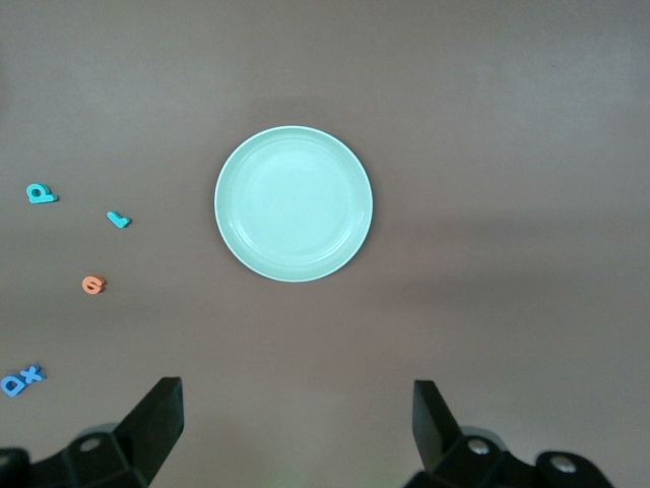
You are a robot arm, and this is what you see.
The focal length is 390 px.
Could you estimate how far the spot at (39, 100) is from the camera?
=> 48.1 centimetres.
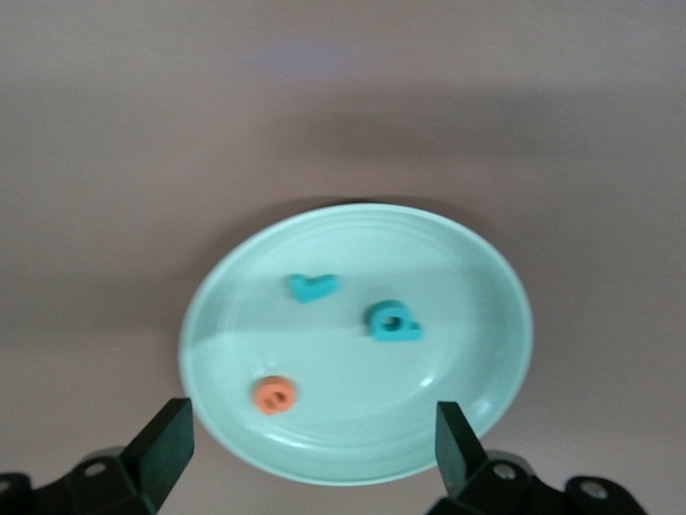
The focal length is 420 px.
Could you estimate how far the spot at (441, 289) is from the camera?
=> 24.2 centimetres.
